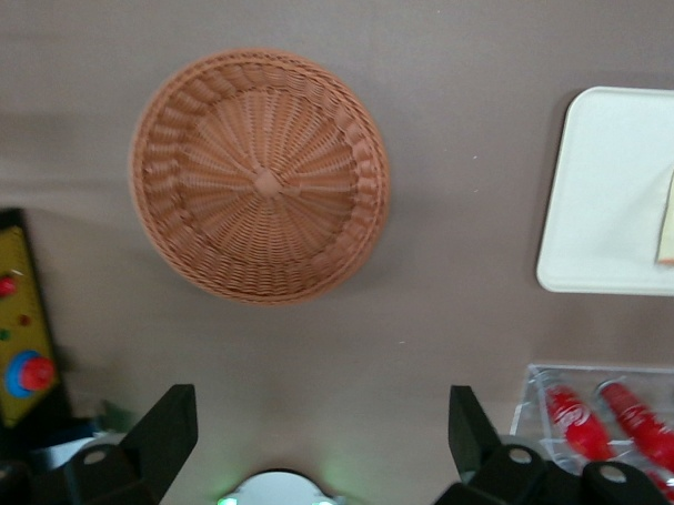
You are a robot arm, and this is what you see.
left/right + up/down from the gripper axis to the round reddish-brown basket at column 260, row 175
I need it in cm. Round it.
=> Left by 11 centimetres / up by 9 centimetres
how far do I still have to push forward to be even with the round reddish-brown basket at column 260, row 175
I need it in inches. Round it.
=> About 15 inches
